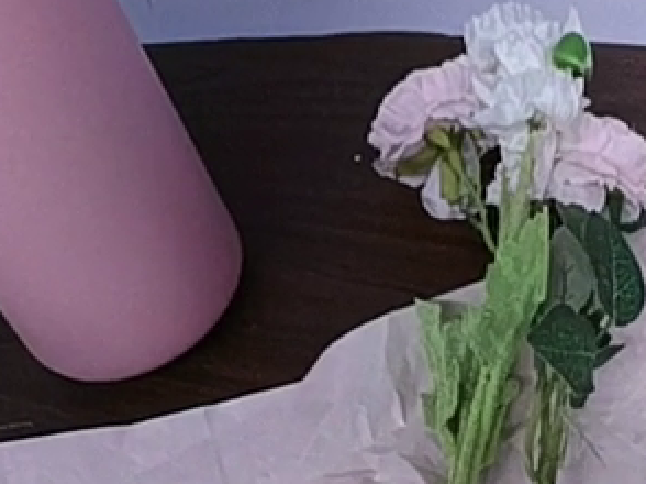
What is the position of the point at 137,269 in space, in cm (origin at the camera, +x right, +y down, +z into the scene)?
(-7.6, 1.1, 30.1)

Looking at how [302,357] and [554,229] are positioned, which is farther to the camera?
[302,357]

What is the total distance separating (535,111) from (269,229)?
164 millimetres

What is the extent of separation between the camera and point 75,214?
27.4 centimetres

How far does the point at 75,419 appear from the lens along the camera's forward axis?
33.7cm

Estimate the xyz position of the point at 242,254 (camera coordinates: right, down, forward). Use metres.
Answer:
(-0.042, 0.006, 0.390)

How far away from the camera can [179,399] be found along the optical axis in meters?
0.331

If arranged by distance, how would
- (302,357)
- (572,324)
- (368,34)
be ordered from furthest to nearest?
(368,34) → (302,357) → (572,324)

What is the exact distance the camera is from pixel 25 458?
298mm

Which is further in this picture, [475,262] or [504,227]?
[475,262]

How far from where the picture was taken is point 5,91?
23.7cm

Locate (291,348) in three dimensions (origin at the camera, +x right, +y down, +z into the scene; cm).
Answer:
(-1.4, 4.9, 33.8)

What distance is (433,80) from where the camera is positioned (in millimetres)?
349

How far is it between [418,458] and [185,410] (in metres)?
0.105

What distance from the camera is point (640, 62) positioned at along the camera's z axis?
0.434 meters

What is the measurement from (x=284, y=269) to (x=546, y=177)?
5.46 inches

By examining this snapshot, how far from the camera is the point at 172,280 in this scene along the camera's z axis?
31.6 cm

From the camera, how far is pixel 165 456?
0.989 feet

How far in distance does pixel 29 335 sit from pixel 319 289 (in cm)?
14.0

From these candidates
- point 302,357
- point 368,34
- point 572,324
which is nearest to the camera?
point 572,324

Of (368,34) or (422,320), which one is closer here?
(422,320)

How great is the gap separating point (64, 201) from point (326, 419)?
135 millimetres

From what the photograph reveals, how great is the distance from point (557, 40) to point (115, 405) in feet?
0.896
